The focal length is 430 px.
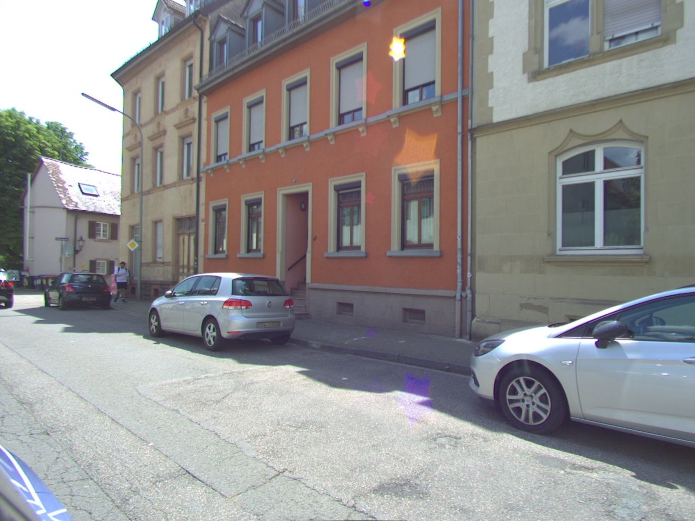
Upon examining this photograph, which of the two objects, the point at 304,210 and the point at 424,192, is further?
the point at 304,210

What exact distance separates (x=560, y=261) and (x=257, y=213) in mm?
10076

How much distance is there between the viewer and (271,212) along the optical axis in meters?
13.9

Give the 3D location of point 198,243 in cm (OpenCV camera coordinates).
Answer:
(-585, -64, 1734)

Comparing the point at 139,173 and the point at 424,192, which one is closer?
the point at 424,192

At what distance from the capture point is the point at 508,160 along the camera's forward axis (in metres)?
8.15

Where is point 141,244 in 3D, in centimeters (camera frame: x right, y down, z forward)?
(-957, -73, 2068)

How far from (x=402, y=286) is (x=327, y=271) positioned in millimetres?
2601

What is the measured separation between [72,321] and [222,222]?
224 inches

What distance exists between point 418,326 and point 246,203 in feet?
26.1

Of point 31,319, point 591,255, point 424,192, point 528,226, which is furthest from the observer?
point 31,319

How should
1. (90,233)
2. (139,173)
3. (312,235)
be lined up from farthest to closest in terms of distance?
(90,233)
(139,173)
(312,235)

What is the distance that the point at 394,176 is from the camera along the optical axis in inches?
409

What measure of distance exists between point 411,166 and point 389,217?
1285 millimetres

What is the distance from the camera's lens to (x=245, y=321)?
7.96 m

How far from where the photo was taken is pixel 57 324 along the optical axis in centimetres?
1250

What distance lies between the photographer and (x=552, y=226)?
761 centimetres

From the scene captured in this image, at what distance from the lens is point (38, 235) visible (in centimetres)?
3317

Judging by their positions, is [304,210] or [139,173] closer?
[304,210]

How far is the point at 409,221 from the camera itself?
35.0ft

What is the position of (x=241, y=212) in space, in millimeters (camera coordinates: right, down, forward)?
(-3620, -1608, 15090)

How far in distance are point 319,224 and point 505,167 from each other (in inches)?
220

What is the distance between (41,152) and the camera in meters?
38.0
